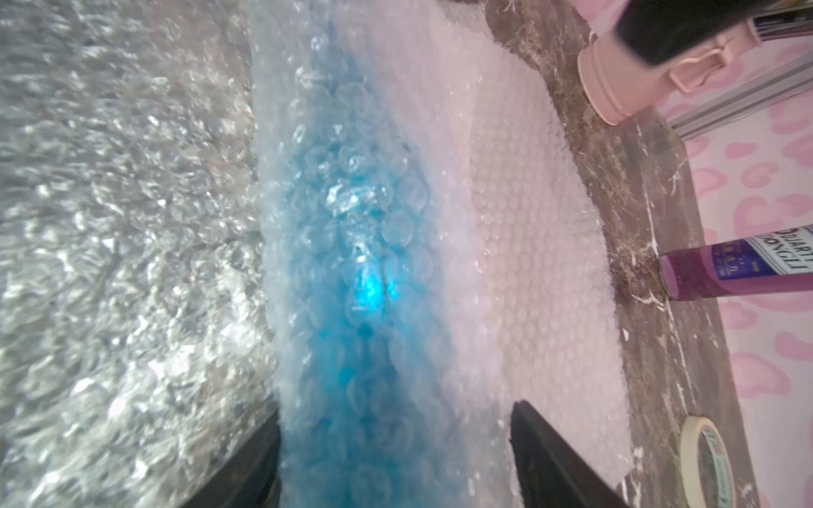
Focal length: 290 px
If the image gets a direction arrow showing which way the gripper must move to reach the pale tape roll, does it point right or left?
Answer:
right
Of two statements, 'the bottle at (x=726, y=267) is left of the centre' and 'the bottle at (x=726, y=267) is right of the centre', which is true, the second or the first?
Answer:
the second
